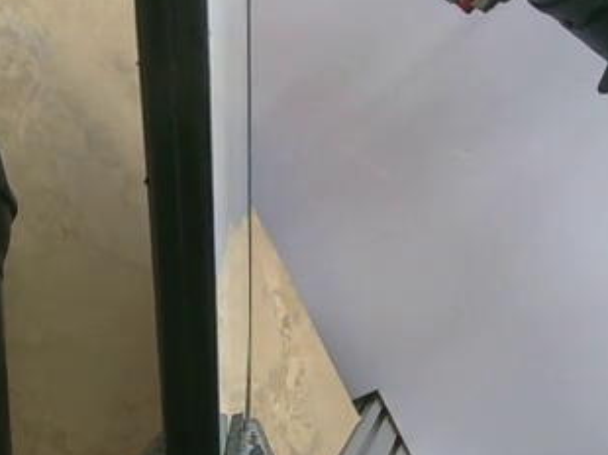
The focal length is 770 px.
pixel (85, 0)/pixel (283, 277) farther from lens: pixel (283, 277)
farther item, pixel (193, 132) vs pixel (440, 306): pixel (440, 306)
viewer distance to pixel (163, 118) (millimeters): 72
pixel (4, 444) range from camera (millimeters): 253
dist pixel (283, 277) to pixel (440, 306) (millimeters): 143
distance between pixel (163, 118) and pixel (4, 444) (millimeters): 220
